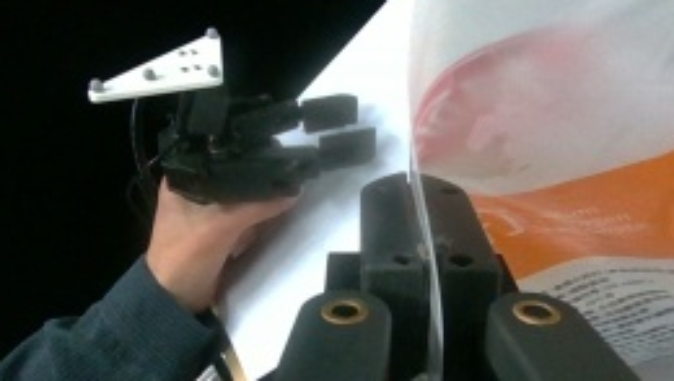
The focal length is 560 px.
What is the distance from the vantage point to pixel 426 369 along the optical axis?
8.4 cm

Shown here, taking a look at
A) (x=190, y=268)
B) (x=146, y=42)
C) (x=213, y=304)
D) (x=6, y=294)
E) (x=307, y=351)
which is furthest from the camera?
(x=6, y=294)

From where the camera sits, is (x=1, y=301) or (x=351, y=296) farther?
(x=1, y=301)

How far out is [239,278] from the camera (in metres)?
0.418

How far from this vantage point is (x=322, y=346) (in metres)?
0.067

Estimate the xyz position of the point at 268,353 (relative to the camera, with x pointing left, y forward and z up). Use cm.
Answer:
(4.3, 35.4, -10.3)

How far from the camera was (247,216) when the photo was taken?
0.371 m

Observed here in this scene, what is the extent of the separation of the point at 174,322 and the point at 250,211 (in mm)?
90

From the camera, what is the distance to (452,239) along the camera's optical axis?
9.0 cm

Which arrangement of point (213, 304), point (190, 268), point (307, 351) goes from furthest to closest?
point (213, 304) > point (190, 268) > point (307, 351)

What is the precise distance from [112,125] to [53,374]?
587 mm

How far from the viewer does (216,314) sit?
41.9cm

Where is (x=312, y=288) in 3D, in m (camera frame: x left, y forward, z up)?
(0.016, 0.361, -0.063)

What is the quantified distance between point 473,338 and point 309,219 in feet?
1.068

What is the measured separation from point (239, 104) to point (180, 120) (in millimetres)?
60

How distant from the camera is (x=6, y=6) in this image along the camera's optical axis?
78.4cm

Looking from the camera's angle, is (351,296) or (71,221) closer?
(351,296)

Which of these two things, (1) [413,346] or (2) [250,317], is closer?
(1) [413,346]

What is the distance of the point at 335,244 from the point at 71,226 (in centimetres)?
72.7

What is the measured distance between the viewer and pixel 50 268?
969mm

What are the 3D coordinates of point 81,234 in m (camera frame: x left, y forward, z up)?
(0.431, 0.957, -0.075)

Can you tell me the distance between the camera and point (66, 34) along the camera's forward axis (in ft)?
2.677

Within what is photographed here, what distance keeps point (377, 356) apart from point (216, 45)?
31.2cm
